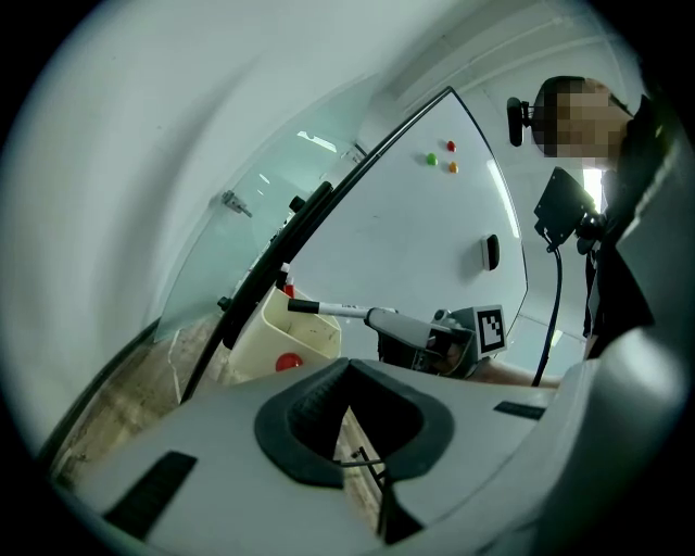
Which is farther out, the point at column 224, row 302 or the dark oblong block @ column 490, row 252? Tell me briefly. the dark oblong block @ column 490, row 252
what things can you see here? there's a whiteboard with round magnets and an eraser, a marker, a bin-like container, a gripper with a square black-and-white tag, and a person.
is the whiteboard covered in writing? no, its surface looks blank apart from a few things stuck on it.
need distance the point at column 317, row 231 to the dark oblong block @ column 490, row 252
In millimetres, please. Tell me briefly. Just about 510 millimetres.
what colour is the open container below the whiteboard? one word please cream
